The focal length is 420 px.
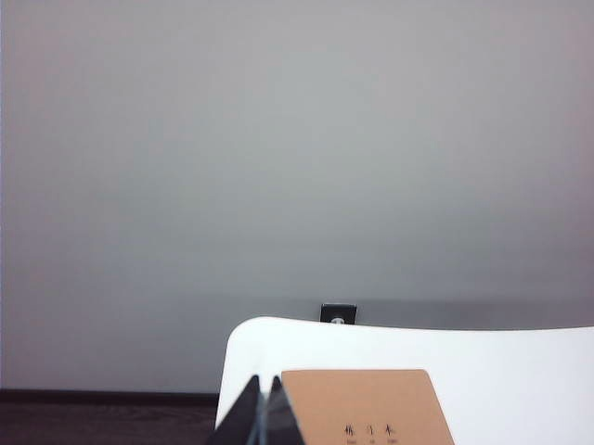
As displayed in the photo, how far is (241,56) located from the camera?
72.0 cm

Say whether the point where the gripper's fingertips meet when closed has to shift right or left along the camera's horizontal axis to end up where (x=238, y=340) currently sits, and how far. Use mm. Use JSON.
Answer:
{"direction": "left", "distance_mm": 79}

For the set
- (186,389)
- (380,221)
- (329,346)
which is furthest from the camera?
(186,389)

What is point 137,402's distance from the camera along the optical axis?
123.1 centimetres

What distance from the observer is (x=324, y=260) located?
95.8 centimetres

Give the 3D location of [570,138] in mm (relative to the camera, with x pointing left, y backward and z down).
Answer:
(-507, -808, -163)

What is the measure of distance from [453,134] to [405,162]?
101 millimetres

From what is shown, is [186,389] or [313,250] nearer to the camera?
[313,250]

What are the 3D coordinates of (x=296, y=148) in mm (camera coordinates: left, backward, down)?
(16, -809, -144)

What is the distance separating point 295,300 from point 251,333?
1.513 ft

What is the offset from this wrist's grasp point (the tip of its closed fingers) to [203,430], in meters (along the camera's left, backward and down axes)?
(0.273, -1.086, 0.540)

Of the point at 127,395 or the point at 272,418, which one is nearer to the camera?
the point at 272,418

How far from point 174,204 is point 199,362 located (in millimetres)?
495

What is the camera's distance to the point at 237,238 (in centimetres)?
92.1

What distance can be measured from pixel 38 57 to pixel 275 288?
0.648m

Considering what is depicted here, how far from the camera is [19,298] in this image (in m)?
1.006

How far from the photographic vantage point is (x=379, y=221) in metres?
0.901

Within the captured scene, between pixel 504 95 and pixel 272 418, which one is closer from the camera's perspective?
pixel 272 418

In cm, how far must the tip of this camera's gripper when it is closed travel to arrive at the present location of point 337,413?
41.3

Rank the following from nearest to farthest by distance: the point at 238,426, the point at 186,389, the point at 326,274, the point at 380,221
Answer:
1. the point at 238,426
2. the point at 380,221
3. the point at 326,274
4. the point at 186,389

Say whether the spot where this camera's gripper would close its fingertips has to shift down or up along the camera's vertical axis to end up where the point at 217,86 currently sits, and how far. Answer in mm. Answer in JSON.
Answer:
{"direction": "up", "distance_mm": 280}

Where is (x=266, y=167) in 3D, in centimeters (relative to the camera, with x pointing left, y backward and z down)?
(7.5, -82.9, -11.1)

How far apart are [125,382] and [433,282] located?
2.890 feet

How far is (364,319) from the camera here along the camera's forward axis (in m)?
1.061

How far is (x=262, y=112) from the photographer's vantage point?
77.1 cm

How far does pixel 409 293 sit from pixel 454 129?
0.412 meters

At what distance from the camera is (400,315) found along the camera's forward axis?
3.459ft
